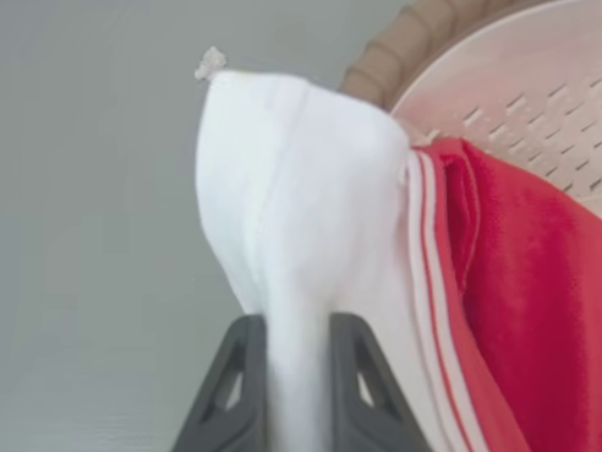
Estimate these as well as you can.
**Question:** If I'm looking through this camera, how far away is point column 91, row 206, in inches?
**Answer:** 9.9 inches

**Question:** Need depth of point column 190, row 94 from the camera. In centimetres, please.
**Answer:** 26.2 centimetres

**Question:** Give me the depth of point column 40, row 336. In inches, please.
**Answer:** 9.6 inches

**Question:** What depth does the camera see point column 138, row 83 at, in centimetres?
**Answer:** 26.2 centimetres

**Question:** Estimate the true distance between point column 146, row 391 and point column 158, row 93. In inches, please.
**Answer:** 4.9 inches

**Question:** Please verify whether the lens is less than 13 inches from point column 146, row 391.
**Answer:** yes

